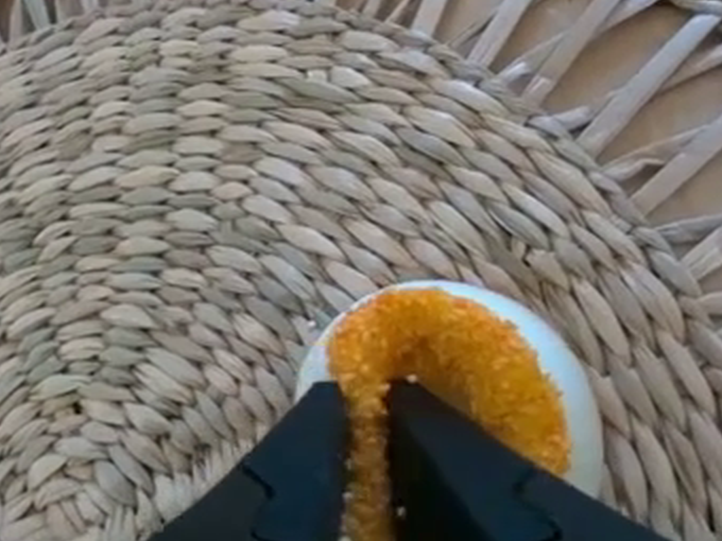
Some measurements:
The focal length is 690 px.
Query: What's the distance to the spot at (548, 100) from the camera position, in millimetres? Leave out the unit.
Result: 146
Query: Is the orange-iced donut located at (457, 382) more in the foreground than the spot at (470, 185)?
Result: yes
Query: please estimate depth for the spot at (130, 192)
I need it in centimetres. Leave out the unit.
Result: 16.0
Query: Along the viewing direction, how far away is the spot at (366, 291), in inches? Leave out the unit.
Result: 5.6
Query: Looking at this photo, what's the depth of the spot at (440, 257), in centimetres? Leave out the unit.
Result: 14.0
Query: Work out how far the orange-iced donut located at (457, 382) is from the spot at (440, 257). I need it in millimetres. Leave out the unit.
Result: 39
